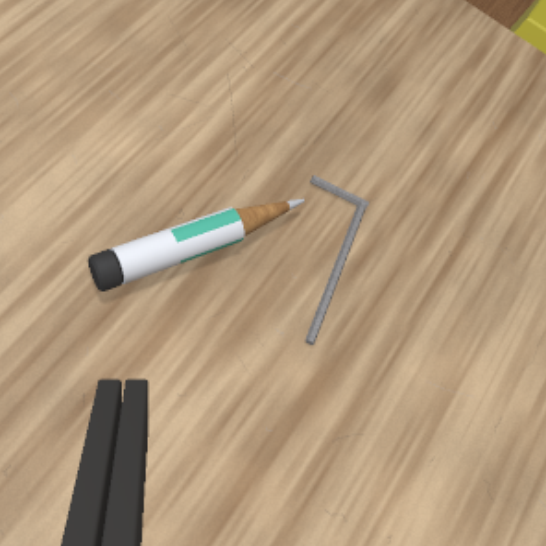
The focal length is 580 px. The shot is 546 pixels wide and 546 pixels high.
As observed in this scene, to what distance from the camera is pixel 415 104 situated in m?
0.284

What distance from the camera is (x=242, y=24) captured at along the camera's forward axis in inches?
10.74

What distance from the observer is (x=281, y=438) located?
20.3 cm

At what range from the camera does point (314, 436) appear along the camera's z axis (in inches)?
8.16

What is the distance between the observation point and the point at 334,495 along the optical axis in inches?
7.94

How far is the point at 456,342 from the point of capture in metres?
0.240

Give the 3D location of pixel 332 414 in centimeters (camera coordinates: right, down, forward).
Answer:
(2.0, 5.0, 21.3)

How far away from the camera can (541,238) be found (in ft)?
0.897

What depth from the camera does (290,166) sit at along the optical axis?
0.249 meters

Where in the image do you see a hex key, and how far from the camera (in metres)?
[342, 255], 0.236 metres

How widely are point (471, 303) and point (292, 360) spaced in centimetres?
8.1

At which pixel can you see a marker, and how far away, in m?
(179,244), 0.205 m

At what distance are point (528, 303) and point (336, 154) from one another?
9.9 cm

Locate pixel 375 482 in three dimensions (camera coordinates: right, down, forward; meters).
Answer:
(0.034, 0.072, 0.208)
